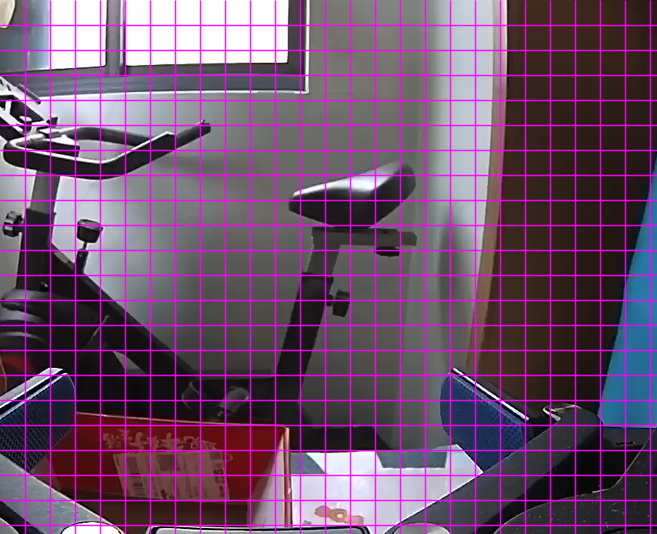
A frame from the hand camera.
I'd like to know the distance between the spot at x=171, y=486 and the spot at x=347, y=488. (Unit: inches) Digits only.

9.0

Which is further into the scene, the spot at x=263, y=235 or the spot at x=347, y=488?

spot at x=263, y=235

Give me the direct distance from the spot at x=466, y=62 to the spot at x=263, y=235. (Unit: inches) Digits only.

25.9

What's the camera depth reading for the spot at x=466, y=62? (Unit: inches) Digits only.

36.8

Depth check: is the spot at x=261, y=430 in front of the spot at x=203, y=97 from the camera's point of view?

Yes.

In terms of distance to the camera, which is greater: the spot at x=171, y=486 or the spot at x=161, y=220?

spot at x=161, y=220

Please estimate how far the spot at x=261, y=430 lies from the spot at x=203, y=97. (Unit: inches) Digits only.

35.8

